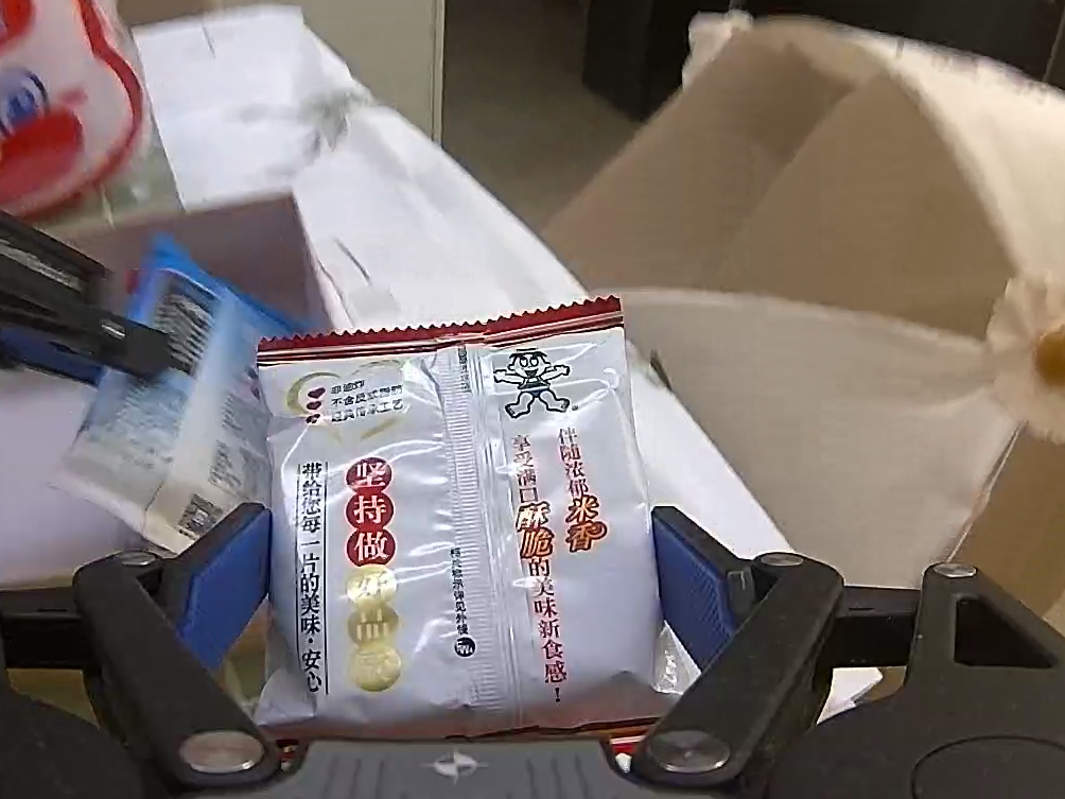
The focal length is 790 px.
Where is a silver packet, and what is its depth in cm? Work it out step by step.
Position in the image: (457, 518)
Opposite edges: (271, 542), (649, 505)
Apparent size = √((649 − 271)² + (542 − 505)²) = 380 px
Physical size ≈ 6.4 cm
Distance = focal length × physical size / apparent size = 790 × 6.4 / 380 = 13.3 cm
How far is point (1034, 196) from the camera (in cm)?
37.0
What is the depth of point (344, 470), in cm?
13.7
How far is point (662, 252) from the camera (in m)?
0.637
